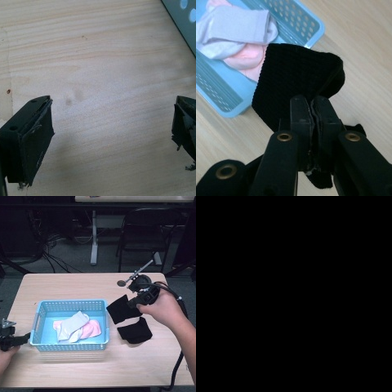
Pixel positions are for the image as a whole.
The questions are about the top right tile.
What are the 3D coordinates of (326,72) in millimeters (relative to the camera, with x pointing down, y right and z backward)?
(-17, 22, -120)

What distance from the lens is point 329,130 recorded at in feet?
0.254

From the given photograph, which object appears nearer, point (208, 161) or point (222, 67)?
point (208, 161)

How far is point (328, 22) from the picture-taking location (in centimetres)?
37.4

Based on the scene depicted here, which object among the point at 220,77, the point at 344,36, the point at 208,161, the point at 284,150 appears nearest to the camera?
the point at 284,150

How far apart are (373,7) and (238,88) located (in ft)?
1.105

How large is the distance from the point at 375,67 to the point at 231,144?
0.317 meters

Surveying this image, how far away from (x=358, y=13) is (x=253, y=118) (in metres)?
0.312

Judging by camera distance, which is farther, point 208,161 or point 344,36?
point 344,36

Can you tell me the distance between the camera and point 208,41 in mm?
331

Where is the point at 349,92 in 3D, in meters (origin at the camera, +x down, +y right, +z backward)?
(-0.010, 0.110, -0.349)

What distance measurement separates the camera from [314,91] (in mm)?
124

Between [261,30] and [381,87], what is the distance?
0.851 feet

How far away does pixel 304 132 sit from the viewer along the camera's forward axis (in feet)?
0.260

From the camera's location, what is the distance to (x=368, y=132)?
1.105 ft

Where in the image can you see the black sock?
(296, 82)

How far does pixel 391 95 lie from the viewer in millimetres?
352

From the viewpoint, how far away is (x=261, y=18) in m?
0.338
